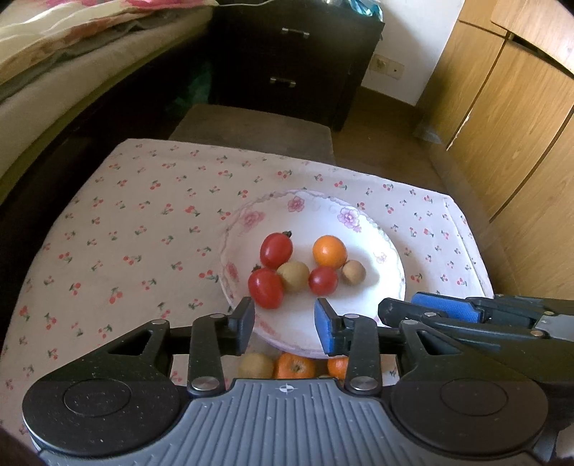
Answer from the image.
Q: whats closer to the camera the floral plate at (389, 250) or the point at (354, 120)
Reply in plain English.
A: That's the floral plate at (389, 250).
Q: What's the camera's distance to the point at (81, 231) in cm? Reply in plain English.
A: 23.3 cm.
Q: How far away does the point at (512, 199) sit from the point where this was shot in cm? Reply in plain English.
A: Maybe 61.4 cm.
